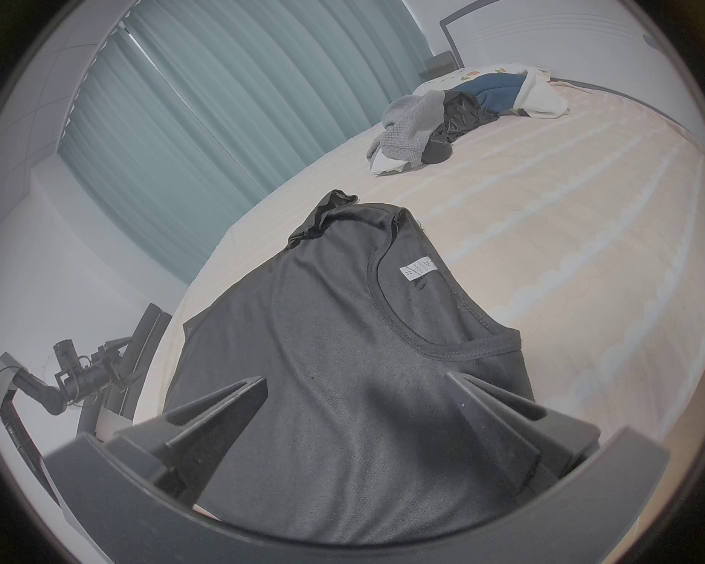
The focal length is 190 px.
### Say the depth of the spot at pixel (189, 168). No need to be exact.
115 centimeters.

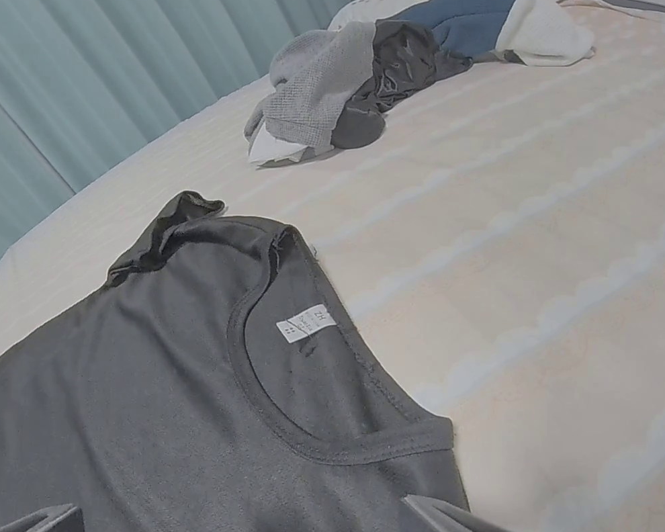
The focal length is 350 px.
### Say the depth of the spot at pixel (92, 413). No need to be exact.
20 centimeters.

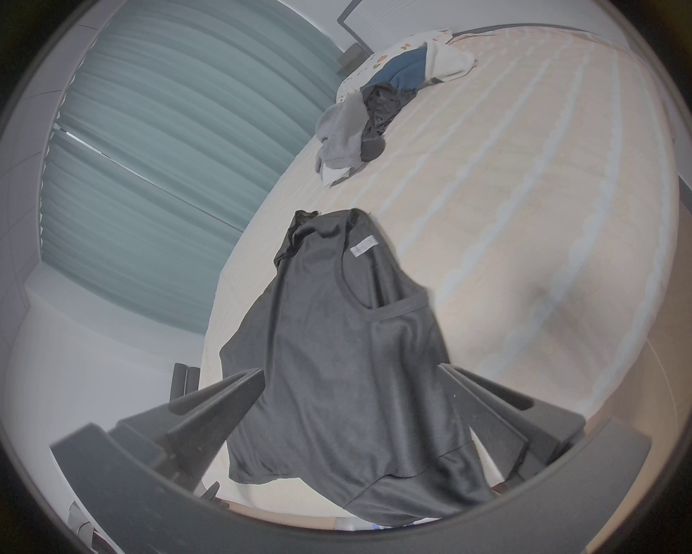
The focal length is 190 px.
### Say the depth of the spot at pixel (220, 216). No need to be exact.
135 centimeters.

